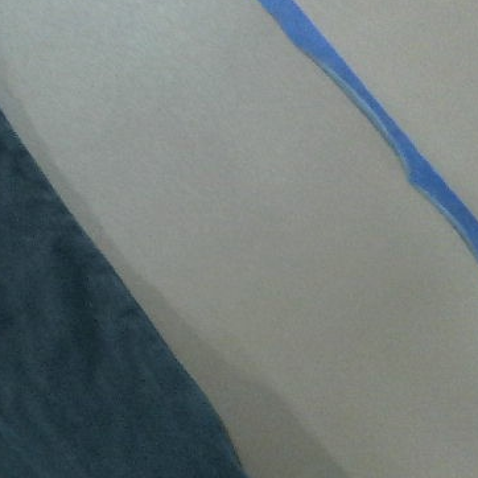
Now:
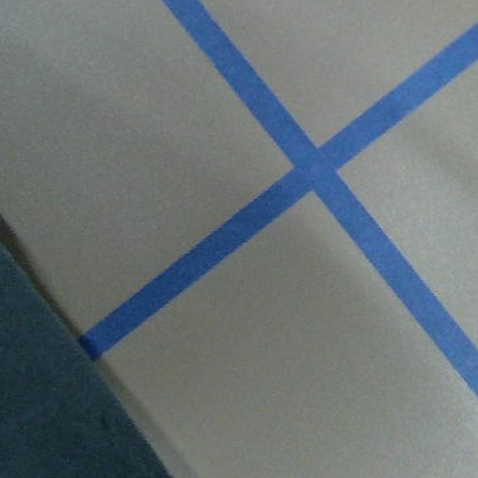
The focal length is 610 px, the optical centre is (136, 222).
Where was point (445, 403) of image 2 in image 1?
out of view
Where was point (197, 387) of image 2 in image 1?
out of view
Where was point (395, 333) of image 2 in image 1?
out of view
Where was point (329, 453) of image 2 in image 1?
out of view
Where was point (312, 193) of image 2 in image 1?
out of view
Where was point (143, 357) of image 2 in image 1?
out of view
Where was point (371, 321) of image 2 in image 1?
out of view
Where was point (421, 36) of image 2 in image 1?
out of view
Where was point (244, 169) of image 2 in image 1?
out of view
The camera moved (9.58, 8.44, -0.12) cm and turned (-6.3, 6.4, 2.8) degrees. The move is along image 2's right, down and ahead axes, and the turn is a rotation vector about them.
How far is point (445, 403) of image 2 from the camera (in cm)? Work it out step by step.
In image 1: out of view, so can't triangulate
Depth by eye ≈ 21.2 cm
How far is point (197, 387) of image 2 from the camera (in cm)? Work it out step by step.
In image 1: out of view, so can't triangulate
Depth by eye ≈ 22.0 cm
